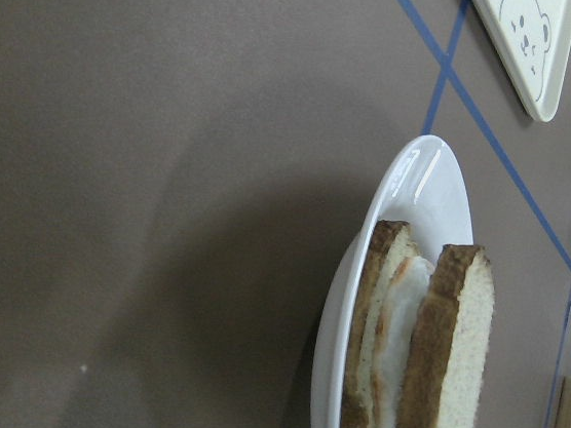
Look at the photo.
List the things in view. White dish, bread slices, blue lines, tray with animal drawing, grey-brown surface
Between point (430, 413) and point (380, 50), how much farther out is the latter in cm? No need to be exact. 9 centimetres.
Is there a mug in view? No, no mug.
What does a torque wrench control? How tightly a fastener is turned
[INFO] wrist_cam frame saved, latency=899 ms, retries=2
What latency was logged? The logged latency was 899 ms.
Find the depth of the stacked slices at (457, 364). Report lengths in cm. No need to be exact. 19 centimetres.
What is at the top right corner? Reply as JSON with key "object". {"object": "white tray with an animal drawing"}
